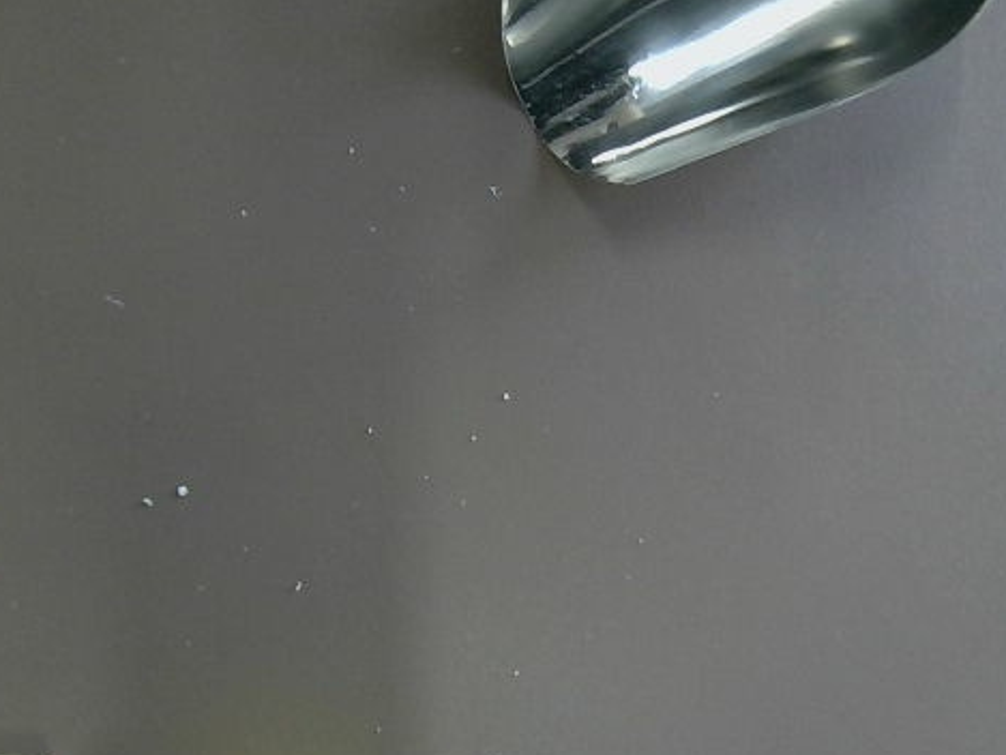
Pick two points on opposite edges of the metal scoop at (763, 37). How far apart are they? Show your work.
Real span ≈ 12.6 cm
Edge pixels: (503, 37), (951, 37)
Apparent span = 951 - 503 = 448 px
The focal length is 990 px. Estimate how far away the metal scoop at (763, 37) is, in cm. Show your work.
Distance = focal length * real span / apparent span = 990 * 12.6 / 448 = 27.8 cm
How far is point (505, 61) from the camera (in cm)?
30.5
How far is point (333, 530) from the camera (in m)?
0.311
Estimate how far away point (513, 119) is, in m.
0.306
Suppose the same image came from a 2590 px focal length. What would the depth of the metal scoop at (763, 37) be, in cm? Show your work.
Distance = focal length * real span / apparent span = 2590 * 12.6 / 448 = 72.8 cm
